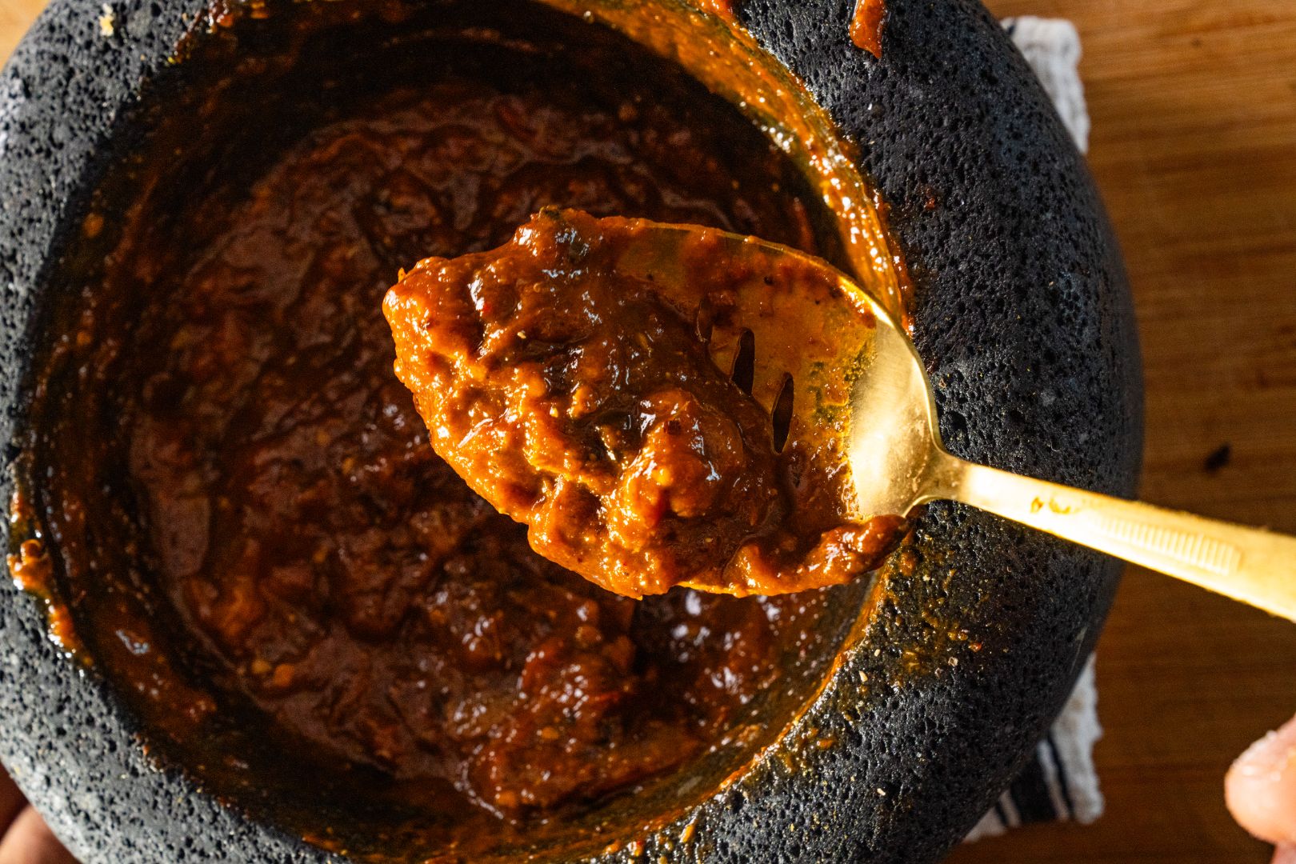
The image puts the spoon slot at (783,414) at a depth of 27 centimeters.
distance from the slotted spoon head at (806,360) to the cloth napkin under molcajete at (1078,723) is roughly 11 centimeters
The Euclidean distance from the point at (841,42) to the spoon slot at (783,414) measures 6 centimeters.
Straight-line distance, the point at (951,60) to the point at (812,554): 8 centimeters.
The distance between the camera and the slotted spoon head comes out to 27 centimeters.
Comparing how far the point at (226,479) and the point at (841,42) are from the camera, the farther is the point at (226,479).
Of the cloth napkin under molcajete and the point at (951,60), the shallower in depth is the point at (951,60).
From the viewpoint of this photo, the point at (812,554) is 27 centimeters away.
